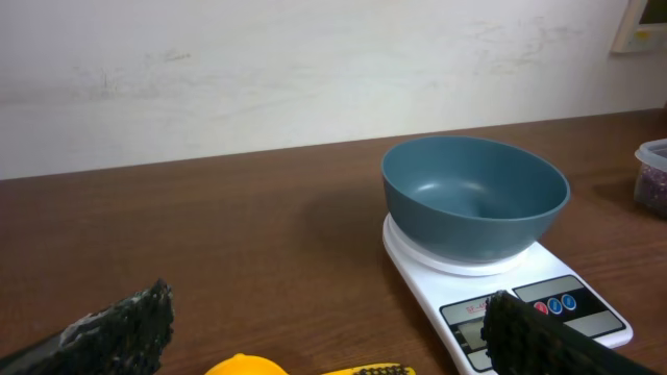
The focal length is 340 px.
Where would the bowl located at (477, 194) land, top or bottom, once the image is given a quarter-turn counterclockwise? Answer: top
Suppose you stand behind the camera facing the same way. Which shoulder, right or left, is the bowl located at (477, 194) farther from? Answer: left
